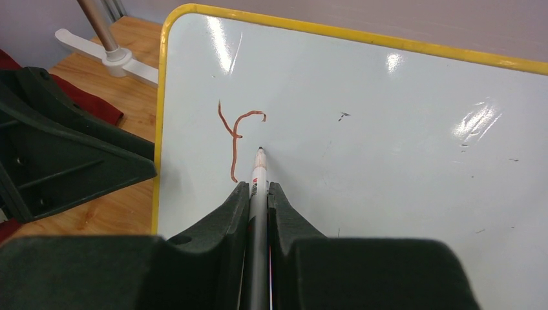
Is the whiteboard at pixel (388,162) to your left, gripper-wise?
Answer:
No.
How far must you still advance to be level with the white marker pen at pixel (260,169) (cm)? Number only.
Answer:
1.7
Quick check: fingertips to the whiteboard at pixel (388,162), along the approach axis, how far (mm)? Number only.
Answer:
30
